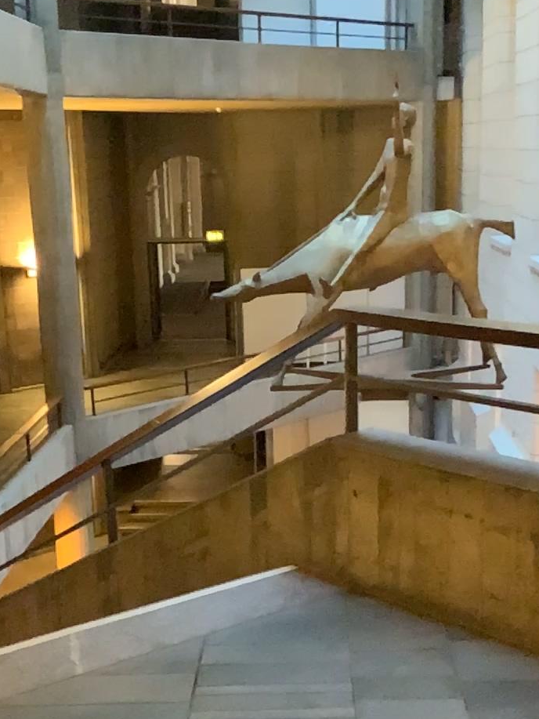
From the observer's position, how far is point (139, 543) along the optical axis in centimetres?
489

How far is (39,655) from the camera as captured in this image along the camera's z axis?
12.3 feet

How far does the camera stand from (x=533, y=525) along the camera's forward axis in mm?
3674

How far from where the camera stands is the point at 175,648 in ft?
12.3

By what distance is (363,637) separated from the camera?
3817 mm

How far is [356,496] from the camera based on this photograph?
166 inches
